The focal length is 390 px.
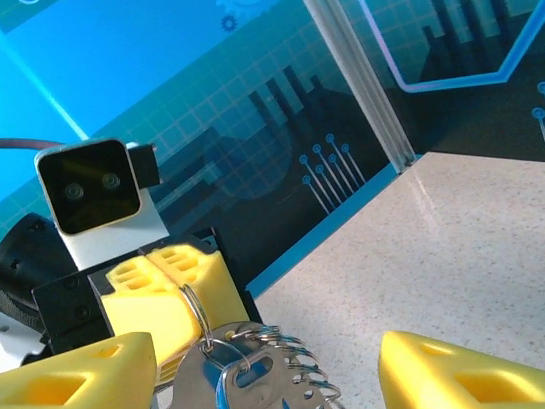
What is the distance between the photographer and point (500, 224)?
1.803 feet

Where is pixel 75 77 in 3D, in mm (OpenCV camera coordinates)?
(-326, -210, 633)

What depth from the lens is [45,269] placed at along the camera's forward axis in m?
0.239

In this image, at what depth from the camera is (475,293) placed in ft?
1.583

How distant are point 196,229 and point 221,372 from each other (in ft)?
2.114

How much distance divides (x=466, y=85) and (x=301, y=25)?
32.5 centimetres

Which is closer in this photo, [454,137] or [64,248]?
[64,248]

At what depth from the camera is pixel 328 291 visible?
0.639 meters

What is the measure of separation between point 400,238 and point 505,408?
2.001ft

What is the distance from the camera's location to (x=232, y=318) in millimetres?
147

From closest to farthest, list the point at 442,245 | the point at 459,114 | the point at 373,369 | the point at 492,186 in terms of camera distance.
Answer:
the point at 373,369 → the point at 442,245 → the point at 492,186 → the point at 459,114

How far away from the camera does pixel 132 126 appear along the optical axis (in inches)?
26.77

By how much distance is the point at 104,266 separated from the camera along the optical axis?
7.61 inches

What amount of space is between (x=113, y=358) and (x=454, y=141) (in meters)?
0.773

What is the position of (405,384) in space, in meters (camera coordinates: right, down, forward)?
(0.026, 0.036, 0.078)

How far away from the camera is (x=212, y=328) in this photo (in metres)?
0.132

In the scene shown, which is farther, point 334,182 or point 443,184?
point 334,182
